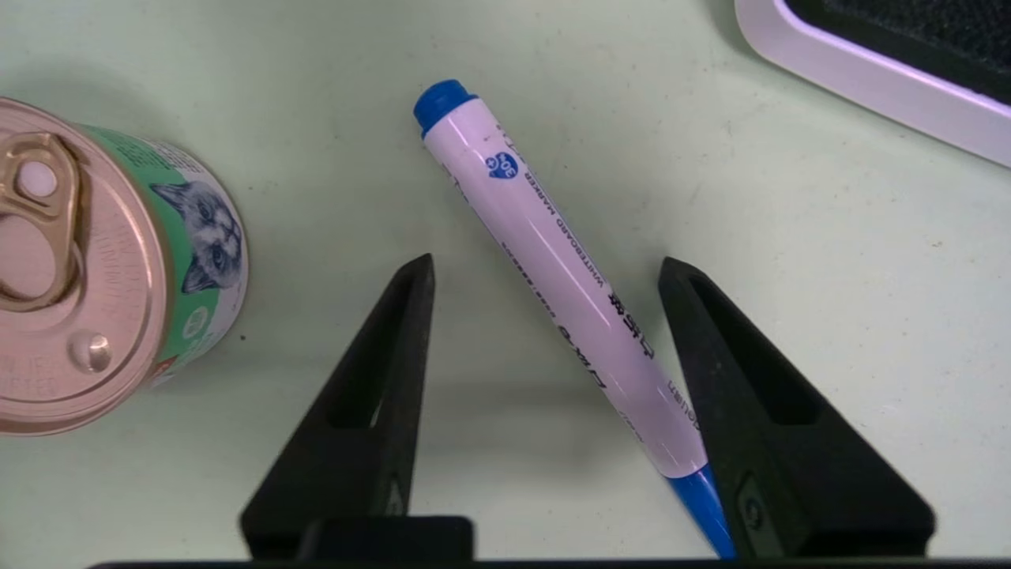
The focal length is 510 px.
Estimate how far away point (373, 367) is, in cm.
9.8
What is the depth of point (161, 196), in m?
0.104
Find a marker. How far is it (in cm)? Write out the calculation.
Pixel: (569, 293)
Edges: (562, 335), (616, 297)
Apparent span = sqrt((616 - 562)^2 + (335 - 297)^2) = 66 px
Real span ≈ 1.5 cm
Depth = focal length * real span / apparent span = 510 * 1.5 / 66 = 11.6 cm
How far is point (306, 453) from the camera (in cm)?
7.9
